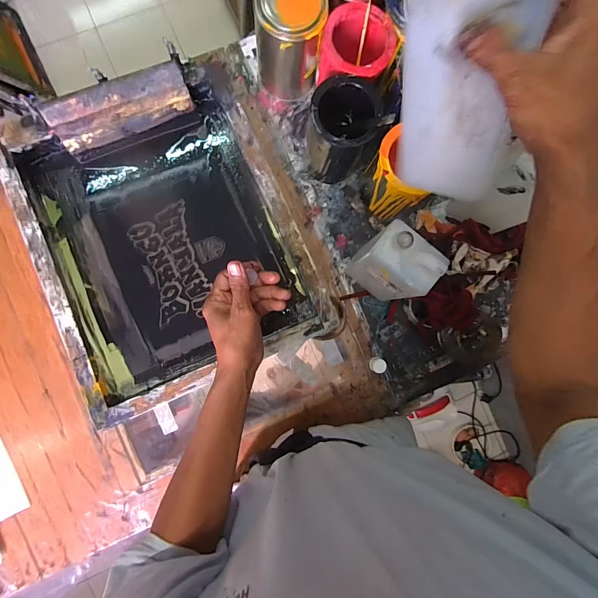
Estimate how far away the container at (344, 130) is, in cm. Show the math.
Edges: (337, 75), (337, 183)
Actual size: about 18.4 cm
Size in pixels = 183 - 75 = 108 px
Focal length: about 330 px
Depth = focal length * actual size / size in pixels = 330 * 18.4 / 108 = 56.2 cm
